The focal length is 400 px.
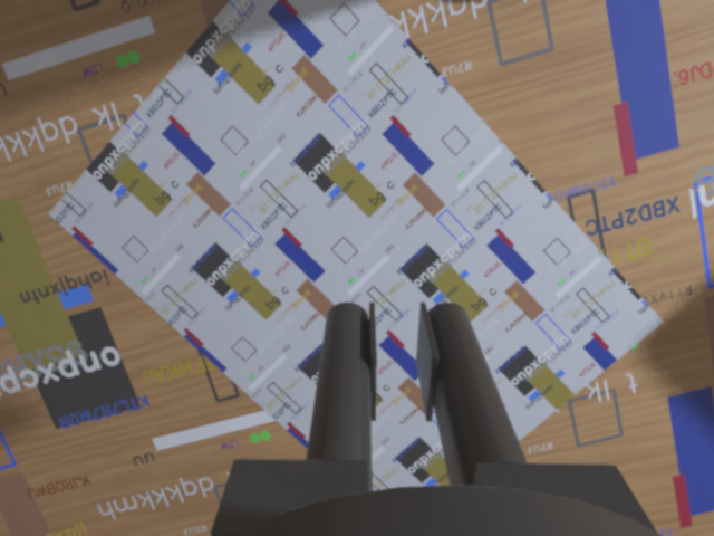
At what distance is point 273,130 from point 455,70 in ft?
0.337

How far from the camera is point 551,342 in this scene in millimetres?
243

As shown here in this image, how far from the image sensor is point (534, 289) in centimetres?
23.7

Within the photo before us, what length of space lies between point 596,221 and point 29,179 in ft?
1.057

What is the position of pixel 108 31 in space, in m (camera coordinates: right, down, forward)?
(-0.132, -0.126, 0.213)

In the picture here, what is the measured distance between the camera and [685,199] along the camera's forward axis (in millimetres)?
229

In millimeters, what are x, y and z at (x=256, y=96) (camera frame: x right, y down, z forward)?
(-55, -93, 218)

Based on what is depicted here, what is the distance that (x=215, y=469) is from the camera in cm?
25.9

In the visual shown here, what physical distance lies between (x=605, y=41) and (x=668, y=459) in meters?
0.251

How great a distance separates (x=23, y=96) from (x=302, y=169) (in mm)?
157

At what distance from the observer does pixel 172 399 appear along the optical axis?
250mm

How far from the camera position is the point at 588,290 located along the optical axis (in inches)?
9.35

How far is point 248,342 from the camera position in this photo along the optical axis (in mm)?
243

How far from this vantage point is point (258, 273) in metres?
0.236

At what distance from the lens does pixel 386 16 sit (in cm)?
21.1

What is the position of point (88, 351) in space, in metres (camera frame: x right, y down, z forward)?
(-0.165, 0.051, 0.244)
